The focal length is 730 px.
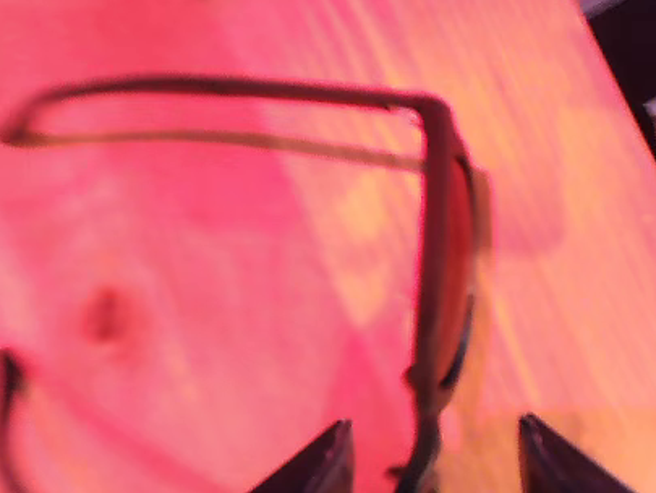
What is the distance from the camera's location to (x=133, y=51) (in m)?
0.213

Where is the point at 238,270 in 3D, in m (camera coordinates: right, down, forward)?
(-0.024, 0.006, 0.199)

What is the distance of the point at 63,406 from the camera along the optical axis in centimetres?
21.1

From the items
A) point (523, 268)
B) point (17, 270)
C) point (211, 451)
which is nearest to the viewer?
point (523, 268)

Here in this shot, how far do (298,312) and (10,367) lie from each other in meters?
0.086

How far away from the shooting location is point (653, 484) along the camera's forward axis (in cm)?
16.5

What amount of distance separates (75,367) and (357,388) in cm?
8.0

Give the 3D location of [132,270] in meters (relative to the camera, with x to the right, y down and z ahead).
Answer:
(-0.053, 0.007, 0.208)

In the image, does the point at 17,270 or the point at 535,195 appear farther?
the point at 17,270

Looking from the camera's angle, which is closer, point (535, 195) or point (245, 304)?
point (535, 195)

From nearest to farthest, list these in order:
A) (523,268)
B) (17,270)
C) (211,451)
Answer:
(523,268), (211,451), (17,270)

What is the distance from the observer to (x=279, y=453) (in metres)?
0.192

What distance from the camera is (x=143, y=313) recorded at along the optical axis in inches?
8.13

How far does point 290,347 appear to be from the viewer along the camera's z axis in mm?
194

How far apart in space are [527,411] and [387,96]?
3.39 inches

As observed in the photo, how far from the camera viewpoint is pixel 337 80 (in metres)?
0.195

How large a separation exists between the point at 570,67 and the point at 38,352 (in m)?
0.163

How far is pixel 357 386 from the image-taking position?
188mm

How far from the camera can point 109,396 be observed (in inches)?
8.17

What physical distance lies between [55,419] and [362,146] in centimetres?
11.3

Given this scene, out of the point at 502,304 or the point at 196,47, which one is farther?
the point at 196,47

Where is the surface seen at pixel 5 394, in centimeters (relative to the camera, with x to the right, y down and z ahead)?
(-9.0, 4.2, 21.7)
